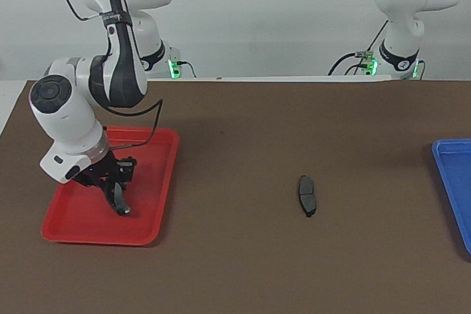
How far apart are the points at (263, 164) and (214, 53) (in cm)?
104.2
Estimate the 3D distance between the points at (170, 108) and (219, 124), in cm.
15.5
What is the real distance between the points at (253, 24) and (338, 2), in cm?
37.9
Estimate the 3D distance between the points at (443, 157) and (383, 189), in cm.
18.8
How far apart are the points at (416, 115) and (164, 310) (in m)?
0.83
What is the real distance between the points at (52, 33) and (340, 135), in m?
1.43
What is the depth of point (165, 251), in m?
0.92
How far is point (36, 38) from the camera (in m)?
1.81
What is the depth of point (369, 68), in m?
1.42
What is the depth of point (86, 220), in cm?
96.2
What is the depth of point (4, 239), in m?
0.93
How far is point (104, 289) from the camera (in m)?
0.87
